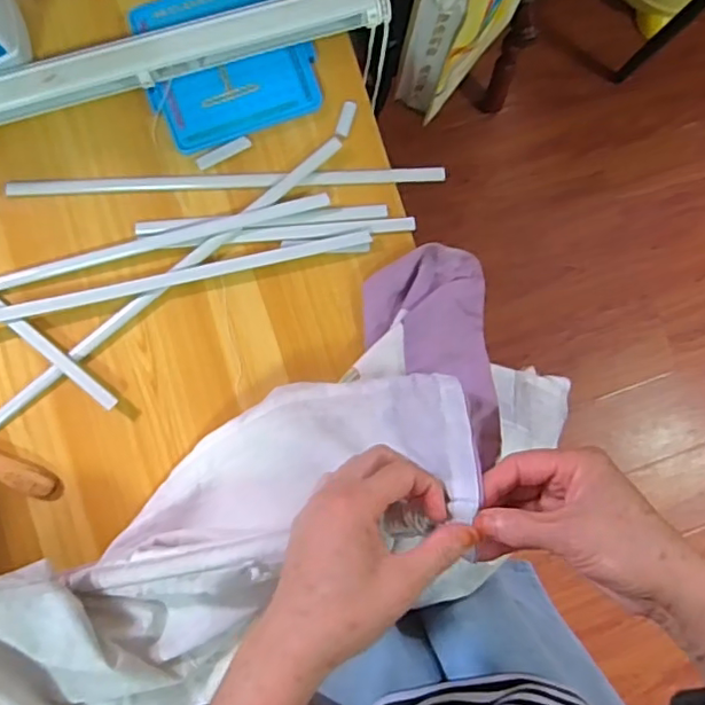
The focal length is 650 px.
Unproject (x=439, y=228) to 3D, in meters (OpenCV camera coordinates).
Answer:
(0.176, -0.251, 1.319)

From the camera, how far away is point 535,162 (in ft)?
4.332

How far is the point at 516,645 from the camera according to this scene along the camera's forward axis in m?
0.575

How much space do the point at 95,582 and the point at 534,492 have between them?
1.209 ft

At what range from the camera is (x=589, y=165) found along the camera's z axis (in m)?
1.345

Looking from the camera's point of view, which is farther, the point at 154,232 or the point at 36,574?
the point at 154,232

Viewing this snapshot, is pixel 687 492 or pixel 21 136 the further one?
pixel 687 492

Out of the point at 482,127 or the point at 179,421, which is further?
the point at 482,127

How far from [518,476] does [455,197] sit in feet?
3.217

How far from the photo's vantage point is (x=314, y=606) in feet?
1.195

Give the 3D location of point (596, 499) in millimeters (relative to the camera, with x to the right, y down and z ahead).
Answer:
(142, 85, 381)

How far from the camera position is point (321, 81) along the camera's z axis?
2.059 ft

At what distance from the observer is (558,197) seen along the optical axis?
1.332 metres

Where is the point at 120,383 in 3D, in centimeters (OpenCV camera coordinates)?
(-21.7, 2.9, 61.3)

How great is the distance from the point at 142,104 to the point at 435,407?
1.307 ft

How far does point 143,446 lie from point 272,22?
1.356 feet

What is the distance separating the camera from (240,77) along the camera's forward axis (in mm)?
622

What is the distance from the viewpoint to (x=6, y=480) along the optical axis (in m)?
0.595

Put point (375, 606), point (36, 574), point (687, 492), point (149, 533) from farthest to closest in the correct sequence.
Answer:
point (687, 492) → point (149, 533) → point (36, 574) → point (375, 606)

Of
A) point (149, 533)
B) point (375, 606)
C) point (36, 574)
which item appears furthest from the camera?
point (149, 533)

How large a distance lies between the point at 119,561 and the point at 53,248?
295mm

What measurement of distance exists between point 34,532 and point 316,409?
0.292 metres

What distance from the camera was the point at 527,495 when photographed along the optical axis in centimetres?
42.9
